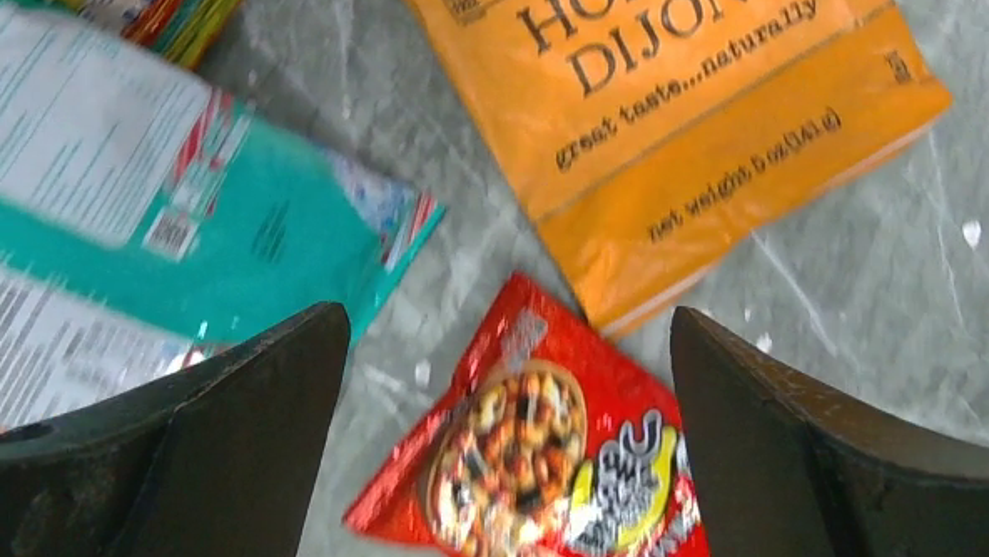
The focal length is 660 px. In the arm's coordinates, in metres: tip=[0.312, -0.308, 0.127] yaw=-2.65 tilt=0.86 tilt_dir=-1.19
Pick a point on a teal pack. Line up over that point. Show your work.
Teal pack: pixel (186, 223)
Spot straight below the gripper: (509, 289)
Error right in the picture ≈ -0.106 m
Error up in the picture ≈ 0.025 m
Picture right, in the arm's axes = (cos(yaw), sin(yaw)) = (cos(-2.65), sin(-2.65)) = (-0.882, -0.472)
Picture up, in the arm's axes = (-sin(yaw), cos(yaw)) = (0.472, -0.882)
Move = error right * picture right + error up * picture up = -0.106 * (-0.882, -0.472) + 0.025 * (0.472, -0.882) = (0.105, 0.028) m
Goal = tip + move = (0.312, -0.308) + (0.105, 0.028) = (0.417, -0.280) m
Length of the move = sqrt(0.105^2 + 0.028^2) = 0.109 m
Lined up already (within 0.02 m)? 0.109 >= 0.02, so no
